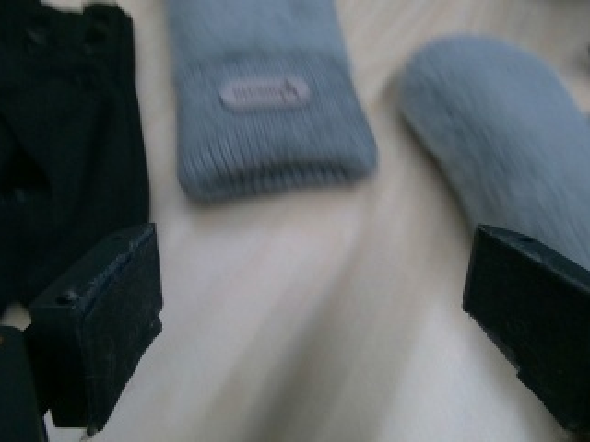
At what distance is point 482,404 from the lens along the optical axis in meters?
0.14

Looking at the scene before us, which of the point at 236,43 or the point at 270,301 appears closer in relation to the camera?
the point at 270,301

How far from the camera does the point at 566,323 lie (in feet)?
0.22

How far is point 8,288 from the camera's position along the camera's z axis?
13.5 cm

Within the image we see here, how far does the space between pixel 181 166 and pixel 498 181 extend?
0.427ft

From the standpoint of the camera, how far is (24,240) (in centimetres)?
14.8

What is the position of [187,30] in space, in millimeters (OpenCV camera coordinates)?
(-53, -93, 192)

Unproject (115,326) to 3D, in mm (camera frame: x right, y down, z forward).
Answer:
(-32, 19, 70)

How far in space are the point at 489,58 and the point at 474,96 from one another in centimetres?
2.8

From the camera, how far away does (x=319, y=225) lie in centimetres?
17.5

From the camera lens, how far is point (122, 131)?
0.18m

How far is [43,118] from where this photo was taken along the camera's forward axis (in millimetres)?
177

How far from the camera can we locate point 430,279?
166 mm

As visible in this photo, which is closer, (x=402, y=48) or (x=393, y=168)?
(x=393, y=168)

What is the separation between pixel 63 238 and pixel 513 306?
0.484ft

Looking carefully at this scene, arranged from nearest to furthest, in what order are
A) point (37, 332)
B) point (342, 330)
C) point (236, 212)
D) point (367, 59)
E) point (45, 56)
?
point (37, 332) < point (342, 330) < point (236, 212) < point (45, 56) < point (367, 59)

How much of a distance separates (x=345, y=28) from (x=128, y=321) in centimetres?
22.8

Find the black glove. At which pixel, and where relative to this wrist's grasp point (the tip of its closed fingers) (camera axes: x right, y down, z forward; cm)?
(26,157), offset (-12.1, -3.5, 5.4)
